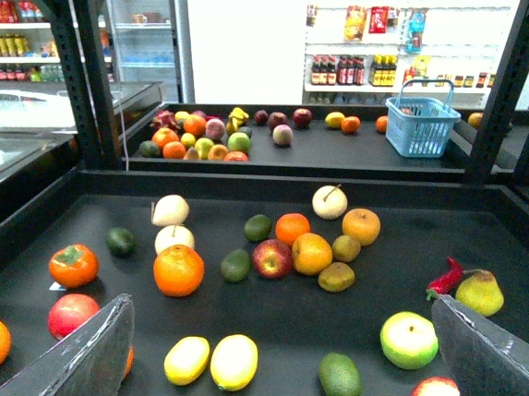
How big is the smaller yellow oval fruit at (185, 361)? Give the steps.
Real span ≈ 8.2 cm
Edge pixels: (167, 380), (207, 340)
Span in the image = √((207 − 167)² + (380 − 340)²) = 57 px
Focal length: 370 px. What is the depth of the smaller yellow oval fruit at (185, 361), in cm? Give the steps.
Distance = focal length × real span / span in the image = 370 × 8.2 / 57 = 53.2 cm
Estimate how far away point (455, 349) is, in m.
0.092
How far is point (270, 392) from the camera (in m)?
0.540
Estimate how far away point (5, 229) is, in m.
0.801
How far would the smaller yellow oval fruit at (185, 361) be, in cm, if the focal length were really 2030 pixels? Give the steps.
Distance = focal length × real span / span in the image = 2030 × 8.2 / 57 = 292.0 cm
